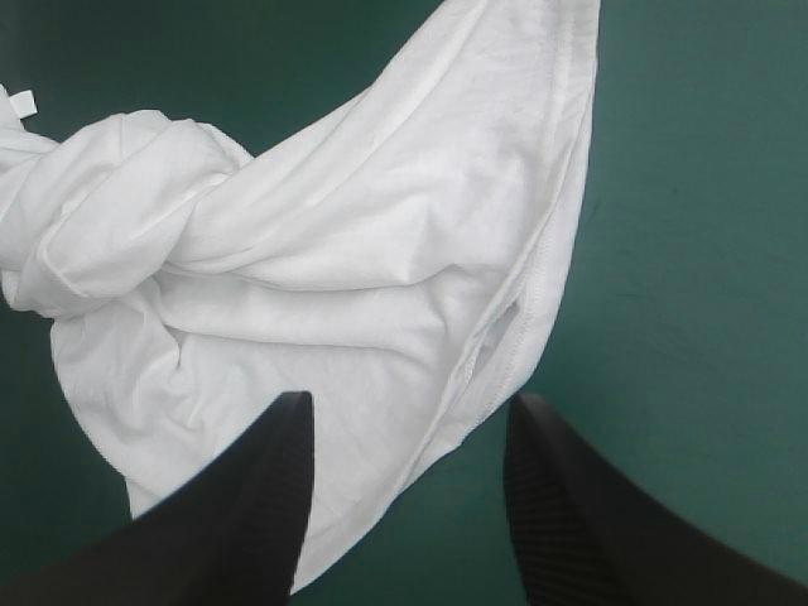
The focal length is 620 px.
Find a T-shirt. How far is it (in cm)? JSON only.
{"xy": [342, 253], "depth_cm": 29.1}
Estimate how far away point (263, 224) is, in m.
0.289
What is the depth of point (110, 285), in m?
0.286
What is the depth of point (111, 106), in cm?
37.3
